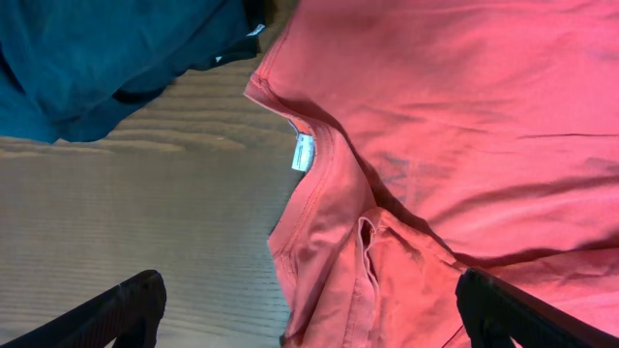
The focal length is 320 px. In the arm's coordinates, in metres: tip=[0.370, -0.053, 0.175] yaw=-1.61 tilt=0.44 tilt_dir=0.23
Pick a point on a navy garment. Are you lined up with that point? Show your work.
Navy garment: pixel (95, 53)
Spot straight below the gripper: (336, 206)
Offset right in the image ≈ -0.136 m
Offset up in the image ≈ 0.101 m
Image right, in the arm's axes = (cos(yaw), sin(yaw)) = (cos(-1.61), sin(-1.61)) = (-0.039, -0.999)
Image up, in the arm's axes = (-sin(yaw), cos(yaw)) = (0.999, -0.039)
Move = offset right × image right + offset up × image up = -0.136 × (-0.039, -0.999) + 0.101 × (0.999, -0.039) = (0.106, 0.132) m
Goal = tip + move = (0.370, -0.053) + (0.106, 0.132) = (0.476, 0.079) m
Length of the move = √(0.106² + 0.132²) = 0.169 m
Lined up (within 0.02 m)? 0.169 ≥ 0.02, so no
